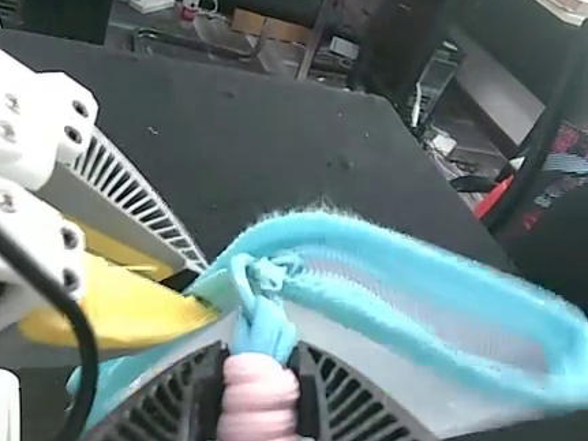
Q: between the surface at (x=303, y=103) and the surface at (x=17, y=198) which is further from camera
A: surface at (x=303, y=103)
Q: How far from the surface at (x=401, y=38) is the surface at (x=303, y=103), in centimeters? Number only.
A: 133.2
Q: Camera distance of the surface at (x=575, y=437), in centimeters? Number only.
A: 44.1
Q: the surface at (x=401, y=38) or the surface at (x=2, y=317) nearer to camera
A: surface at (x=2, y=317)
